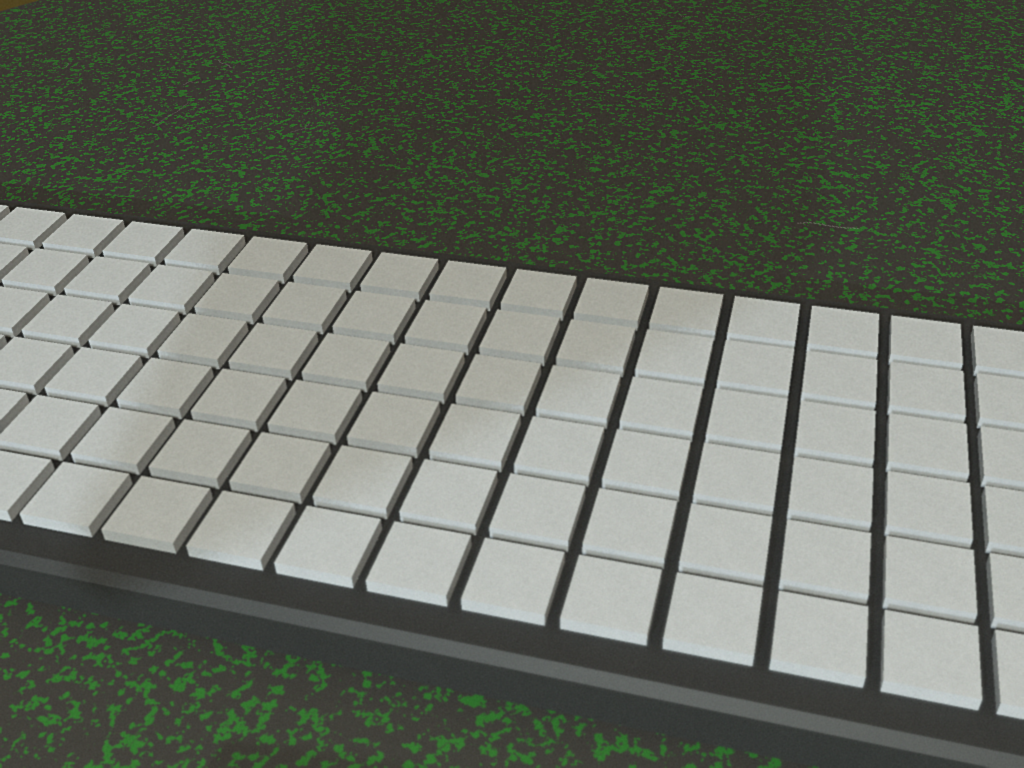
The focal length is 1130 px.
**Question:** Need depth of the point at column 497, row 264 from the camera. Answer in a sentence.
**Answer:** The camera depth at the point at column 497, row 264 is 0.307 m.

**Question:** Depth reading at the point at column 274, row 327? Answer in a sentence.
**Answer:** The camera sees the point at column 274, row 327 at a depth of 0.282 m.

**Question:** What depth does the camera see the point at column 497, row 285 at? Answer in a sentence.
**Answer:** The point at column 497, row 285 lies at roughly 0.294 m from the camera.

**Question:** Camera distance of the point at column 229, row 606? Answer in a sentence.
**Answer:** Along the camera's viewing axis, the point at column 229, row 606 is 0.218 m out.

